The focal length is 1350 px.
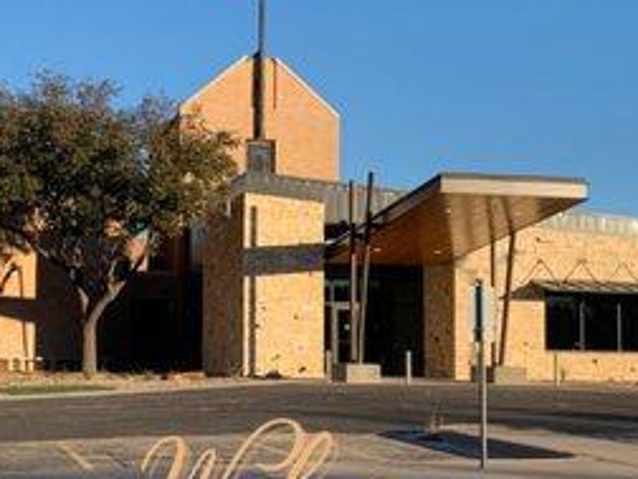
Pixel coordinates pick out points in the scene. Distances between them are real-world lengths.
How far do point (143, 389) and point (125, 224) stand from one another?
7531mm

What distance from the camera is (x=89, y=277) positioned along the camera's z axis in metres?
42.4

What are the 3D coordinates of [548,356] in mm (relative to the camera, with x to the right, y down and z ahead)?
(7232, 3697, 44491)

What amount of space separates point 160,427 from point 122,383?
13.6m

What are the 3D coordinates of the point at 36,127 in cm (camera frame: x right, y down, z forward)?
(-824, -326, 3900)

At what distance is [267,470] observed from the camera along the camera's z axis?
15.2m

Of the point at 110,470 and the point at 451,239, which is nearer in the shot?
the point at 110,470

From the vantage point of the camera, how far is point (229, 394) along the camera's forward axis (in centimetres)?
3122

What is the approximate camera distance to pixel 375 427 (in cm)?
2292

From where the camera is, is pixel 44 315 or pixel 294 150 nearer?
pixel 44 315

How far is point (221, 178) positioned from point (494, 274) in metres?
9.26

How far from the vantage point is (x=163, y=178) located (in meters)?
38.5

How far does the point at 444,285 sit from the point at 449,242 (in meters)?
4.67

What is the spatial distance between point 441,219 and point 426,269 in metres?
11.0

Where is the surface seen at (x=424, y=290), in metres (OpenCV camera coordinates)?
(3.45, 1.68, 45.87)

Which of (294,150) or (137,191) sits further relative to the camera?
(294,150)

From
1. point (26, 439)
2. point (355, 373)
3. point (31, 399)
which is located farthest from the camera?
point (355, 373)

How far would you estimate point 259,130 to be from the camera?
54.5 m

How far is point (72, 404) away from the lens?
1106 inches

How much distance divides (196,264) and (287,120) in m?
9.99

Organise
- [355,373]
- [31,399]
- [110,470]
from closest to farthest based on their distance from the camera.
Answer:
[110,470], [31,399], [355,373]

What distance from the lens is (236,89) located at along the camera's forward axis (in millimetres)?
55964

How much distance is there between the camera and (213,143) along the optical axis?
131ft
